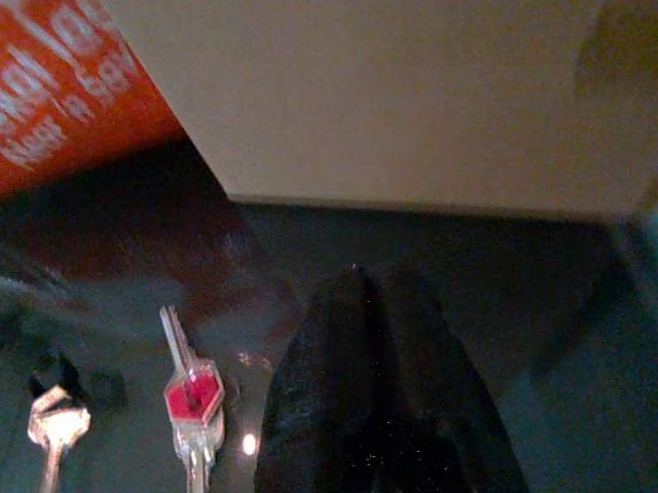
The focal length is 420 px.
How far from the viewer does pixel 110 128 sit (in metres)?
0.170

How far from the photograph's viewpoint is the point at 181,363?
152 millimetres

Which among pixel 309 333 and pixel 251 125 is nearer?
pixel 309 333

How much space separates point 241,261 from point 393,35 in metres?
0.109

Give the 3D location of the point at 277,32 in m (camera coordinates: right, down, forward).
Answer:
(-0.013, -0.051, 0.099)

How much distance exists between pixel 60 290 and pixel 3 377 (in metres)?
0.039

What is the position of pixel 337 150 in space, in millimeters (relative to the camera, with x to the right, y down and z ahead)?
(2, -30, 133)

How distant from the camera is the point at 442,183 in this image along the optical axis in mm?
136

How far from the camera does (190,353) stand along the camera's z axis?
6.07 inches

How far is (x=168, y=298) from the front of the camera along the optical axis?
0.556 ft

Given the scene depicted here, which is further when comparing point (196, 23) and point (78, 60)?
point (78, 60)

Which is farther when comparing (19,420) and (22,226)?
(22,226)

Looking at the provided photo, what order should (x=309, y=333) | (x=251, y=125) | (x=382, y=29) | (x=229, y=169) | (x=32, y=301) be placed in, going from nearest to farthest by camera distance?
1. (x=309, y=333)
2. (x=382, y=29)
3. (x=251, y=125)
4. (x=229, y=169)
5. (x=32, y=301)

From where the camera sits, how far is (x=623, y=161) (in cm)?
11.1

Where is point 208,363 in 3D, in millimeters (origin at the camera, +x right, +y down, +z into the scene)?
(-44, 44, 151)

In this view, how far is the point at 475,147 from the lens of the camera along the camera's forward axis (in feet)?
0.385

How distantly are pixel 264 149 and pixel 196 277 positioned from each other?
0.065 metres

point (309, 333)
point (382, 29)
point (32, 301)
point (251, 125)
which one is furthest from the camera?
point (32, 301)

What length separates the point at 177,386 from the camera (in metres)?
0.146

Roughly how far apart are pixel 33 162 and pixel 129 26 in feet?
0.339

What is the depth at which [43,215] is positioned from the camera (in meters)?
0.211

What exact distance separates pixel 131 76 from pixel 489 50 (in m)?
0.127

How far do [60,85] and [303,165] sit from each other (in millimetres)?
93
